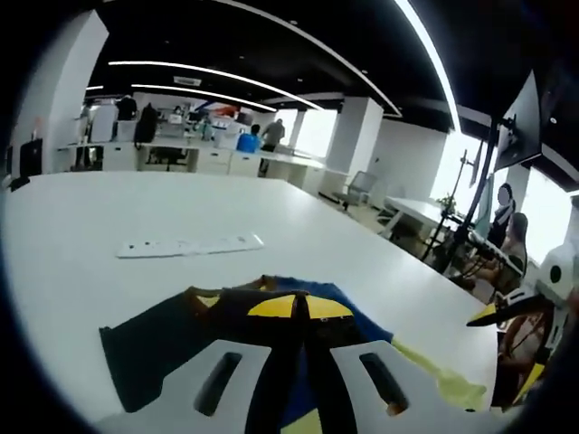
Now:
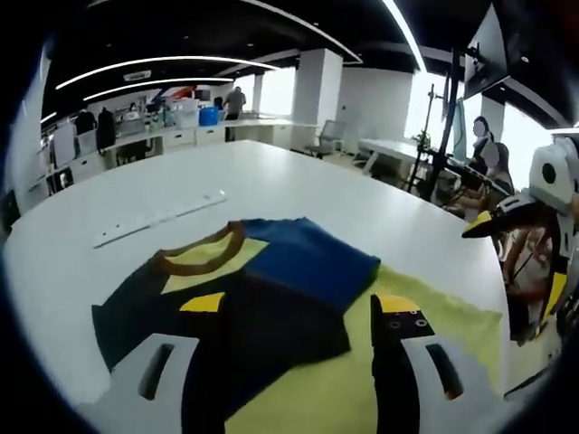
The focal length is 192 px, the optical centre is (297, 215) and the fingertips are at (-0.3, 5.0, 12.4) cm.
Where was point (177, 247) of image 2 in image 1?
[211, 288]
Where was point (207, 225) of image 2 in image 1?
[240, 272]
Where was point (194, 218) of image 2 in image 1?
[226, 260]
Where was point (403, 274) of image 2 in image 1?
[411, 350]
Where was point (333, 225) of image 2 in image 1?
[356, 294]
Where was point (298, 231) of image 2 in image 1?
[325, 296]
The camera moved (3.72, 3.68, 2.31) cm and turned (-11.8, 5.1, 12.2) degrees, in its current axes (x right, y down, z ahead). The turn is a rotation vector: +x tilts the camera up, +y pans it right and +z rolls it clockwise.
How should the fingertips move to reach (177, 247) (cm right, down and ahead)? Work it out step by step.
In image 1: (211, 288)
Lens distortion: too large to triangulate
Depth ≈ 23.0 cm
Right of the camera ≈ -16.9 cm
Down from the camera ≈ 4.4 cm
From the fingertips = (right, down, depth) - fingertips = (-16.9, 4.4, 23.0) - (-0.3, 5.0, 12.4) = (-16.6, -0.6, 10.6) cm
Is that point where the fingertips would close? no
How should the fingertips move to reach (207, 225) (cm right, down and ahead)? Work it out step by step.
In image 1: (240, 272)
Lens distortion: too large to triangulate
Depth ≈ 28.6 cm
Right of the camera ≈ -14.6 cm
Down from the camera ≈ 1.6 cm
From the fingertips = (right, down, depth) - fingertips = (-14.6, 1.6, 28.6) - (-0.3, 5.0, 12.4) = (-14.3, -3.4, 16.2) cm
Is that point where the fingertips would close? no
